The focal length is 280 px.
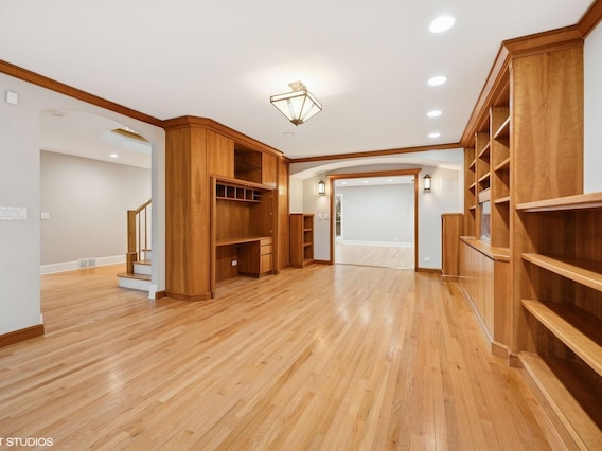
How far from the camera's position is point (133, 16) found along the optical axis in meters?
2.04

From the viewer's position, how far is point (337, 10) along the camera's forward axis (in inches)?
77.4

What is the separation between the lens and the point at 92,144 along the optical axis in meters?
5.81

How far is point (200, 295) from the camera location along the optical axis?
13.6 ft

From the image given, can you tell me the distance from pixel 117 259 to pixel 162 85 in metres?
6.17

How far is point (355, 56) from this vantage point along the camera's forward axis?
2.55m

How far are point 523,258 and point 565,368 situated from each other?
0.80m

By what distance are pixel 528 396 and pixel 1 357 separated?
4129 millimetres

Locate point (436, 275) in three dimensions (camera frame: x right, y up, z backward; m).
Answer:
(2.82, -1.05, -5.88)

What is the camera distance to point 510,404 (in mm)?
1784

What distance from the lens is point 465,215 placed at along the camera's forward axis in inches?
210

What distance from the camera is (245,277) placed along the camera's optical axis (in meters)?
5.79

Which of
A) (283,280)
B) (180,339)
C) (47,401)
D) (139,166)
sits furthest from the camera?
(139,166)

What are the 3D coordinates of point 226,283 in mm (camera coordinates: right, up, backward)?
(-1391, -1078, -5323)

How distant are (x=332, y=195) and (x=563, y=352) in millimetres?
5649

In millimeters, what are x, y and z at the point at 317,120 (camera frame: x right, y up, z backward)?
(246, 1562, -4200)

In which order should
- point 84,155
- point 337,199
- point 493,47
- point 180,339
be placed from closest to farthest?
point 493,47 → point 180,339 → point 84,155 → point 337,199

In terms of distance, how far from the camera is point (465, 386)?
198 centimetres

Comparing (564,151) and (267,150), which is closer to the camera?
(564,151)

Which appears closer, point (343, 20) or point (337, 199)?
point (343, 20)

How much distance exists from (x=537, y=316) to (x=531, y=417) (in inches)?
25.4

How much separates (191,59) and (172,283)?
306 centimetres

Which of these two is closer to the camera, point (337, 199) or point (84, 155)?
point (84, 155)
